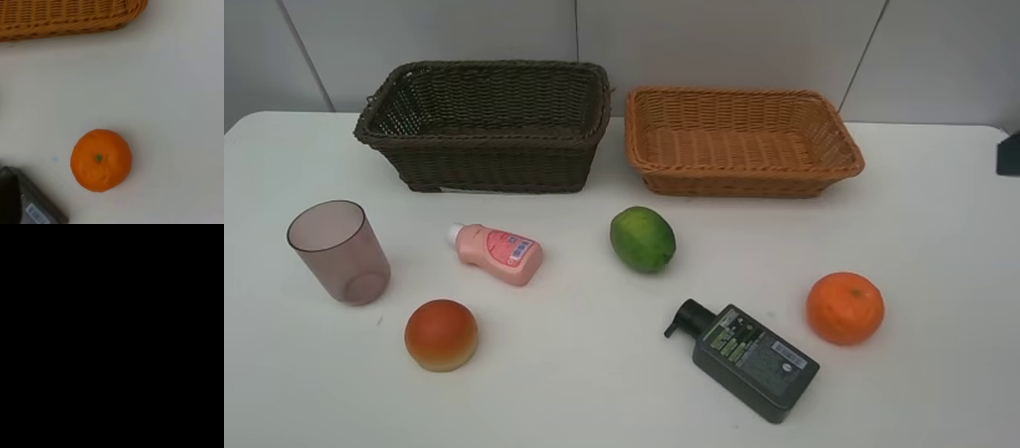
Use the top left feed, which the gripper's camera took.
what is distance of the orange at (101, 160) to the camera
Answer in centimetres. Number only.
32.4
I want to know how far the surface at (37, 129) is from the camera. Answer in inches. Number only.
15.9
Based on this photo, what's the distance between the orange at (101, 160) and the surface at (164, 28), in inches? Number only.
8.8
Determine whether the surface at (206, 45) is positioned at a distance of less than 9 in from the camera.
Nope
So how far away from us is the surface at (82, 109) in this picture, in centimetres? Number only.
40.3
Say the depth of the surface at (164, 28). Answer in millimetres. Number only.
423
